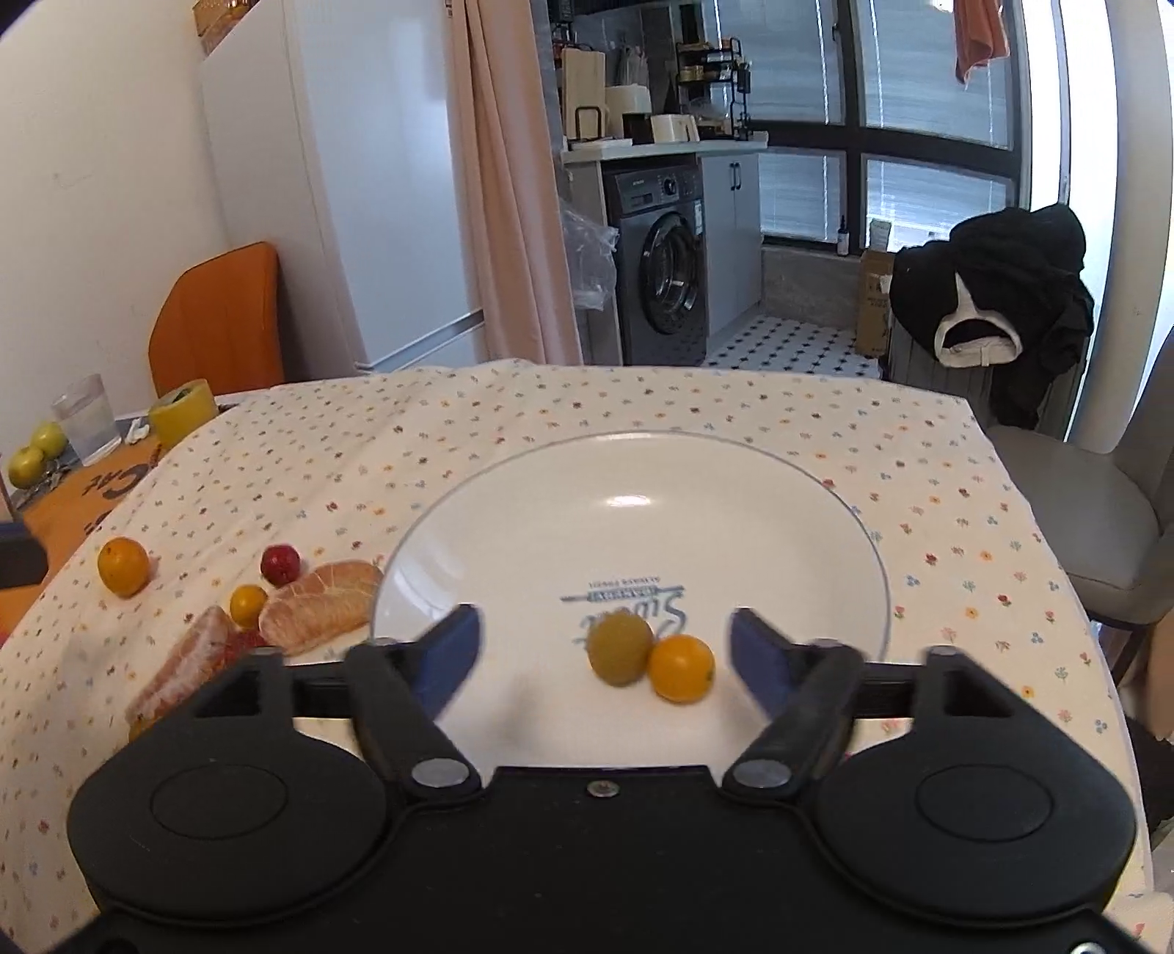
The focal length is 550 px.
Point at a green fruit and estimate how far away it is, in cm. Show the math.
Position in the image: (621, 641)
Endpoints: (587, 637), (648, 657)
Size in pixels = √((648 - 587)² + (657 - 637)²) = 64 px
Physical size ≈ 2.5 cm
Depth = focal length × physical size / size in pixels = 550 × 2.5 / 64 = 21.5 cm
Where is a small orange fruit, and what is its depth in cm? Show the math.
Position in the image: (679, 660)
Endpoints: (647, 668), (714, 668)
Size in pixels = 714 - 647 = 67 px
Physical size ≈ 2.5 cm
Depth = focal length × physical size / size in pixels = 550 × 2.5 / 67 = 20.5 cm
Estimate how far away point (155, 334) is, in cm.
95.1
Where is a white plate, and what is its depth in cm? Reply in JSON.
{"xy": [682, 531], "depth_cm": 26.8}
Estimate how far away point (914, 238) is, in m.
2.087
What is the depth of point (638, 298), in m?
1.670
